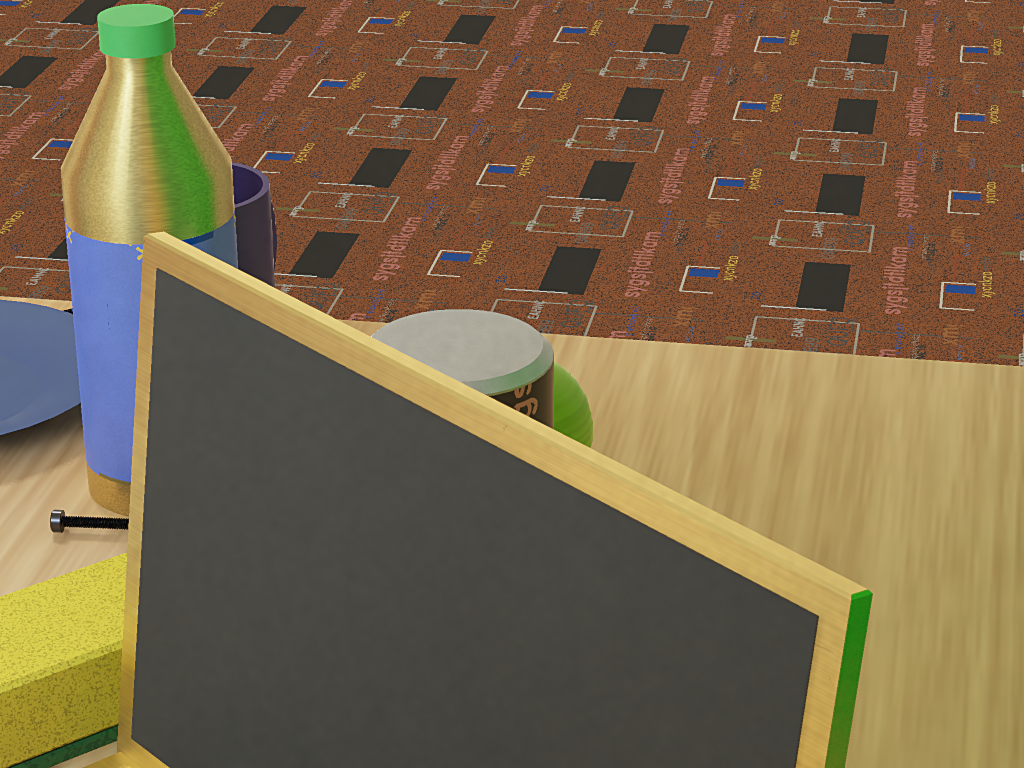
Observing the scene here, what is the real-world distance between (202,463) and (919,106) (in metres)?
3.506

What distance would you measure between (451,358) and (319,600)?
0.187 meters

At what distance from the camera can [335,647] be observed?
79.0 cm

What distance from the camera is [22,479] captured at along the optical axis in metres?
1.113

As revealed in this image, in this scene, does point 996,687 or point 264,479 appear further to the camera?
point 996,687

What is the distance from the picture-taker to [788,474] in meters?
1.112

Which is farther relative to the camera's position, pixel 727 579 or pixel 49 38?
pixel 49 38

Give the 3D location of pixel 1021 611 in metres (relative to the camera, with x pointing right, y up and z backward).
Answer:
(0.199, -0.089, -1.006)

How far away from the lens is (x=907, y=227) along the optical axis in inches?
147.38

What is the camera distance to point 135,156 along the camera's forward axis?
101.7cm

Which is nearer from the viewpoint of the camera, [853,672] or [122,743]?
[853,672]

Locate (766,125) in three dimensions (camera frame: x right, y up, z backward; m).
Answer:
(0.409, 0.415, -4.141)

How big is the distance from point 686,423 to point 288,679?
0.383m

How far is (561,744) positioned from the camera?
2.344 feet

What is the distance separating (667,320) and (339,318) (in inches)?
17.33

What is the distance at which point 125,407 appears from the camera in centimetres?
105.8

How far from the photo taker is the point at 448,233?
3.736 meters
